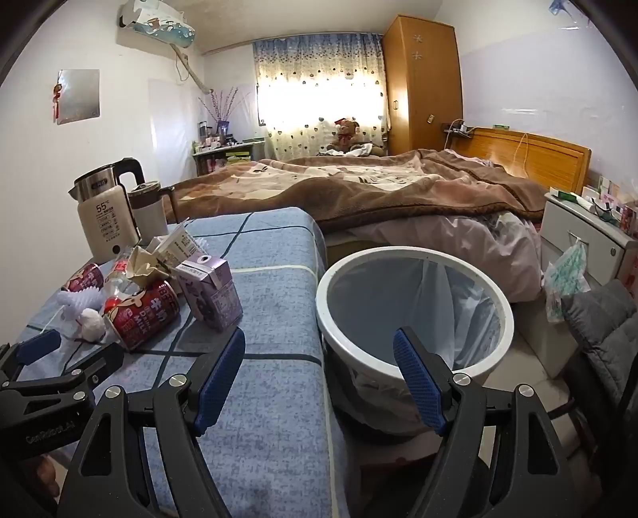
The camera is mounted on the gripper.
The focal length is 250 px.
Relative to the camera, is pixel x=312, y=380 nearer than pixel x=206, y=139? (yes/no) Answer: yes
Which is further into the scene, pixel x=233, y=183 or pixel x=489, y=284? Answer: pixel x=233, y=183
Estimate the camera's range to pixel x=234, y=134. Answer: 2494 mm
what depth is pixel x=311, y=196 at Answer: 718 mm
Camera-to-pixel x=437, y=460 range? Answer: 43 mm
